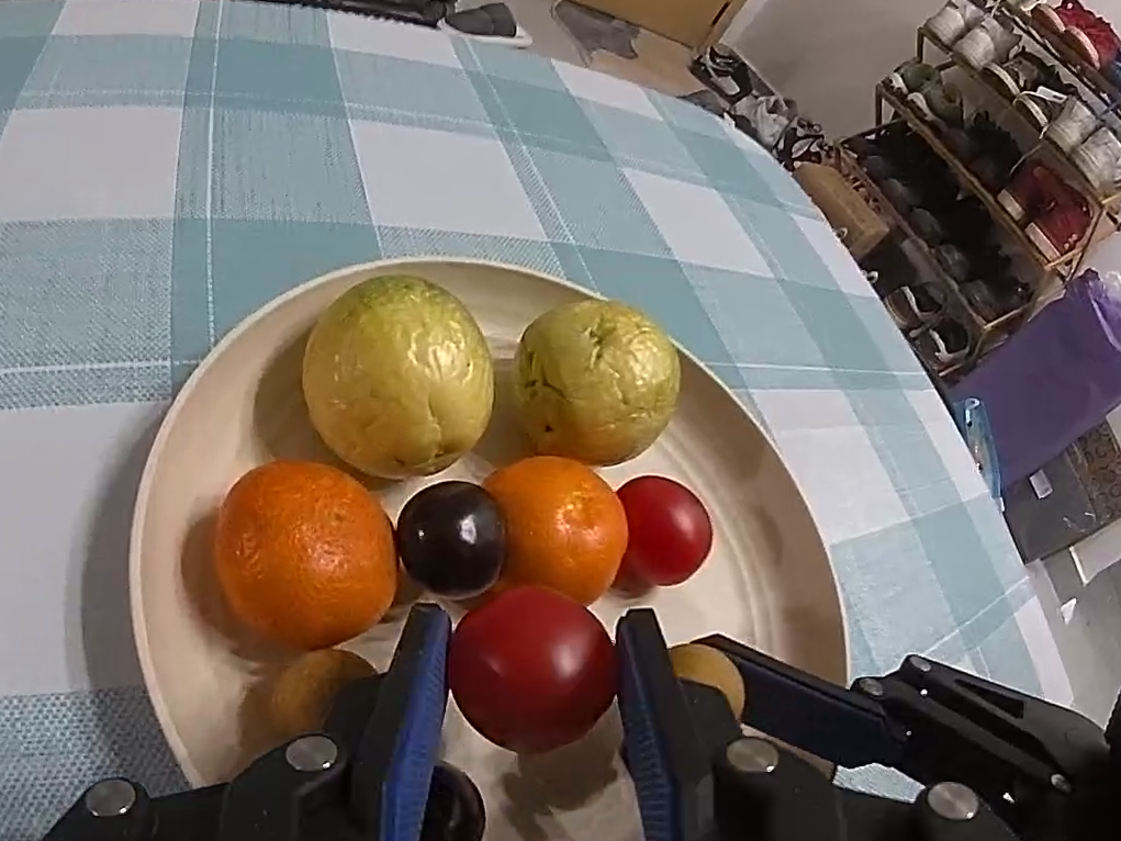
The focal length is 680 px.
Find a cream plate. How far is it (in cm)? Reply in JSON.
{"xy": [772, 598], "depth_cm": 20.5}
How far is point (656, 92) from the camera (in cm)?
43.1
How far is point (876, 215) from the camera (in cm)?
141.4
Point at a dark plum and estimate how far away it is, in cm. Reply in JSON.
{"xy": [450, 538], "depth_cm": 13.5}
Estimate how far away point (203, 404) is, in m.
0.139
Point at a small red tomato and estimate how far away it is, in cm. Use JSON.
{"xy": [664, 529], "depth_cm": 17.6}
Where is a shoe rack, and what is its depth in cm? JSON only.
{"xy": [1024, 126], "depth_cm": 112.7}
